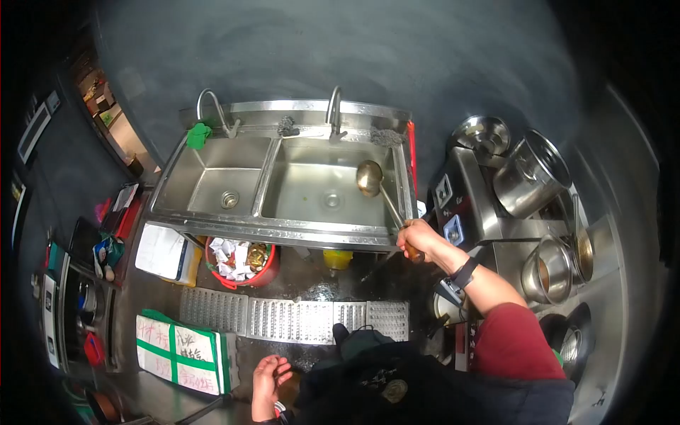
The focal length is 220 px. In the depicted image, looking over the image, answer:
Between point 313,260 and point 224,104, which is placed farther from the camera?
point 313,260

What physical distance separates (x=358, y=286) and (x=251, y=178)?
0.98 m

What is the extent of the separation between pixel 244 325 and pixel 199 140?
1176 mm

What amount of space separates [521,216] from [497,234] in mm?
193

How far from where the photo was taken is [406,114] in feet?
2.97

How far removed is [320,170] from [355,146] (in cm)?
21.3

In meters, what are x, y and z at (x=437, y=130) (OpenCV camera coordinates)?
(0.477, -0.424, 0.977)

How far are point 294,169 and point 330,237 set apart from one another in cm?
48.0

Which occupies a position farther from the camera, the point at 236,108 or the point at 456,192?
the point at 456,192

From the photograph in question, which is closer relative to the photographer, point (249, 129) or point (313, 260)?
point (249, 129)

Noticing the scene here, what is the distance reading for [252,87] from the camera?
80.0 cm

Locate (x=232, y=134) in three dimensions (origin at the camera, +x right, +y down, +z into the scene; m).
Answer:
(-0.526, -0.374, 0.881)

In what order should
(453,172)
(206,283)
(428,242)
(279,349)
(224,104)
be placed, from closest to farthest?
1. (428,242)
2. (224,104)
3. (453,172)
4. (279,349)
5. (206,283)

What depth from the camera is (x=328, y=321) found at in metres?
1.29

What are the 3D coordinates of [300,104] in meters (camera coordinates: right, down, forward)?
(-0.189, -0.479, 0.864)

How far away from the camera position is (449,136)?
1005mm

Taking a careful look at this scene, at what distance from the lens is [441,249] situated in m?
0.39

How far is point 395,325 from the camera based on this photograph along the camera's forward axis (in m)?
1.31

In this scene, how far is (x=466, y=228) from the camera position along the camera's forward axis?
0.88 m

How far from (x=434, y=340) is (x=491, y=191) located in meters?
1.09

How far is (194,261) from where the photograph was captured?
1279 millimetres

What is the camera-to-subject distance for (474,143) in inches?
39.24

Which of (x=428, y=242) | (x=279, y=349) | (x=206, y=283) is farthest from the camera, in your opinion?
(x=206, y=283)
